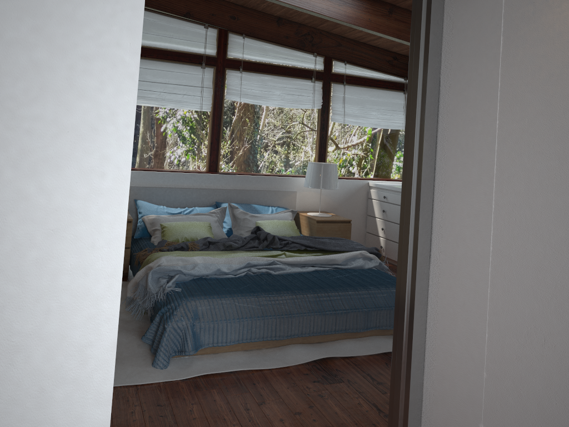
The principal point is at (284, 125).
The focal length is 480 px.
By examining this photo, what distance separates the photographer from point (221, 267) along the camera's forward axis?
11.5ft

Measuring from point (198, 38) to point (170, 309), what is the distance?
3.25 m

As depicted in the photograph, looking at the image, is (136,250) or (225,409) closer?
(225,409)

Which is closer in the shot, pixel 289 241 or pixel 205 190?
pixel 289 241

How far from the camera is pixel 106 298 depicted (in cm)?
55

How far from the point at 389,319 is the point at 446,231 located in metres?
2.17

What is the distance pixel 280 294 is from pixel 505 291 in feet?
7.08

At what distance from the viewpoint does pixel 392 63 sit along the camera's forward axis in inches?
254

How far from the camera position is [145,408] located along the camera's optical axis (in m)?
2.27

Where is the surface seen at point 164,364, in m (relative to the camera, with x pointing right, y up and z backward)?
(-0.65, -1.31, -2.65)

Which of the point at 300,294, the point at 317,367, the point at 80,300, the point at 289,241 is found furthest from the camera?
the point at 289,241

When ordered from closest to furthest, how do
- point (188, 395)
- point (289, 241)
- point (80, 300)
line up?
point (80, 300), point (188, 395), point (289, 241)

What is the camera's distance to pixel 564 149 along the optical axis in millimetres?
1093

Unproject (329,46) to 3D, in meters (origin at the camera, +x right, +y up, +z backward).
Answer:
(0.57, 0.99, -6.10)

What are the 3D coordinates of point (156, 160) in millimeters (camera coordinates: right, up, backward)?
(-1374, -382, -5223)

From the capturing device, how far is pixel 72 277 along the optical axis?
54 centimetres

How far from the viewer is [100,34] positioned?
1.81 ft

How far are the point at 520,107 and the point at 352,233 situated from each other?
4.99 m

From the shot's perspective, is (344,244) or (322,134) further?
(322,134)

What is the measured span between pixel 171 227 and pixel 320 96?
2498 mm

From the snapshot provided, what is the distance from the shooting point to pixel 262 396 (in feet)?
8.01

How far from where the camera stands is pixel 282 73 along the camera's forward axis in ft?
19.0

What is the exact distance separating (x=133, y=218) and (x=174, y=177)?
0.58 m
